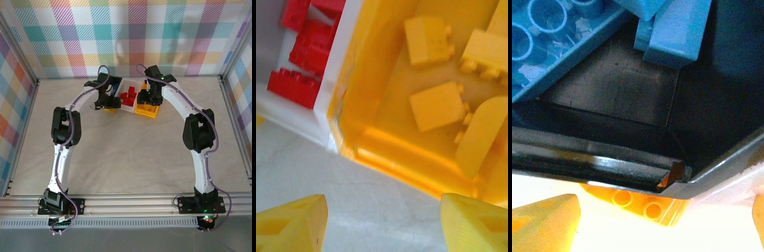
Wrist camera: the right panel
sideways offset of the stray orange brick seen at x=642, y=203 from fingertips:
Left by 0.012 m.
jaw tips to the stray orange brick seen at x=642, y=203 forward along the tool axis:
0.011 m.
